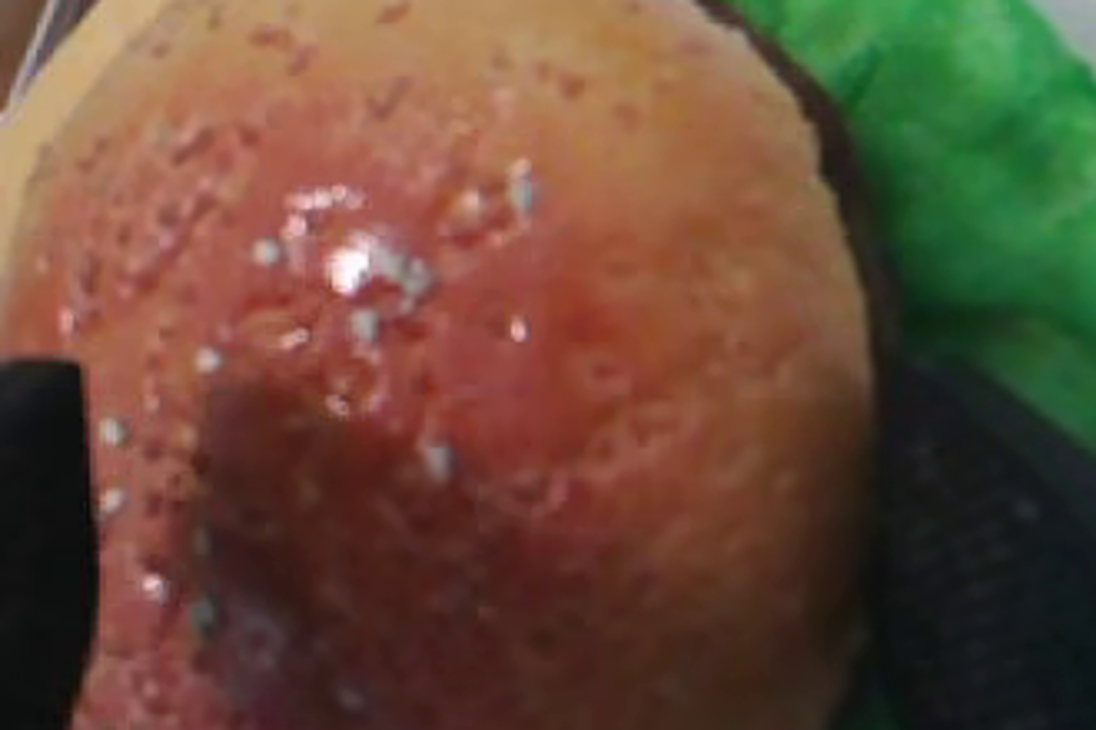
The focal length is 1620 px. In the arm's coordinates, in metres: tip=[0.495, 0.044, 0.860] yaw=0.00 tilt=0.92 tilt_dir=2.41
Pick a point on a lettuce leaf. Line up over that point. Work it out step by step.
Lettuce leaf: at (1014, 167)
Spot straight below the gripper: (482, 462)
Offset right in the image ≈ 0.021 m
Offset up in the image ≈ 0.027 m
Image right, in the arm's axes = (cos(yaw), sin(yaw)) = (cos(0.00), sin(0.00)) = (1.000, 0.000)
Image up, in the arm's axes = (-sin(yaw), cos(yaw)) = (0.000, 1.000)
Move = offset right * image right + offset up * image up = 0.021 * (1.000, 0.000) + 0.027 * (0.000, 1.000) = (0.021, 0.027) m
Goal = tip + move = (0.495, 0.044) + (0.021, 0.027) = (0.516, 0.071) m
Distance to move = sqrt(0.021^2 + 0.027^2) = 0.034 m
Lined up to begin with (within 0.02 m)? 0.034 >= 0.02, so no
